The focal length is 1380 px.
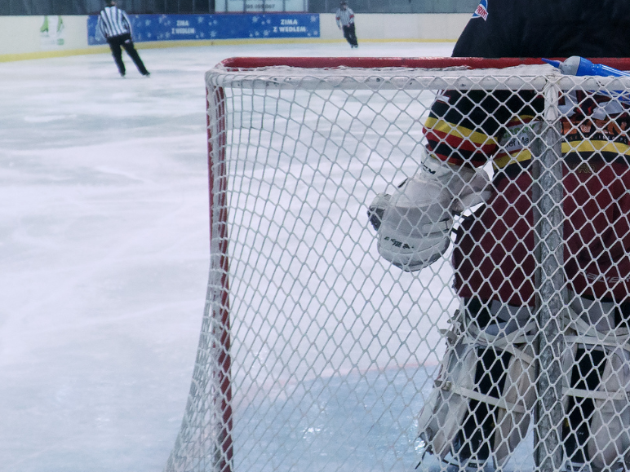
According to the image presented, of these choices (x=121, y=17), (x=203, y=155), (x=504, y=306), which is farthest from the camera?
(x=121, y=17)

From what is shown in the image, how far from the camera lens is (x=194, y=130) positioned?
11957 mm

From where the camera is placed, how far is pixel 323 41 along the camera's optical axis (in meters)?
36.6

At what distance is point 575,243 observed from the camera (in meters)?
2.75

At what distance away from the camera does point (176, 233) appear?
679 cm

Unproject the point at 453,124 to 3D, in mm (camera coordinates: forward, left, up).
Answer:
(2775, -276, 224)

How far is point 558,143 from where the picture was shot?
7.56ft

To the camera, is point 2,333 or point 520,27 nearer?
point 520,27

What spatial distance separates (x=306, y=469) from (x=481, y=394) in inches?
20.9

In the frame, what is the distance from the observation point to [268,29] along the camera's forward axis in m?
37.8

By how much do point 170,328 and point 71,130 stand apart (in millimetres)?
7502

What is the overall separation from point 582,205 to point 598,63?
1.28 feet

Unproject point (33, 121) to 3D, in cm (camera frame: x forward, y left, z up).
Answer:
(1309, 250, 104)

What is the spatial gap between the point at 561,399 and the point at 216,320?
71 cm

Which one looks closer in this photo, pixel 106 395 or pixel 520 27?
pixel 520 27

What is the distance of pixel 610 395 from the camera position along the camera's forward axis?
2783 mm

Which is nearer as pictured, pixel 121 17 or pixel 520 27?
pixel 520 27

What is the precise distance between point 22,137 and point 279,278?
7.91 meters

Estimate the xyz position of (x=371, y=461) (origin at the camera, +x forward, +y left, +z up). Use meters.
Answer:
(3.32, -0.14, -0.53)

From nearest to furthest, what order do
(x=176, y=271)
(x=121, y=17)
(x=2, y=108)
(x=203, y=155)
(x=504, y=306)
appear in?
(x=504, y=306) → (x=176, y=271) → (x=203, y=155) → (x=2, y=108) → (x=121, y=17)

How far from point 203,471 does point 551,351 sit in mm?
907

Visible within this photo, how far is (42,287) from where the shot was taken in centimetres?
563

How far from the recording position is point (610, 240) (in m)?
2.77
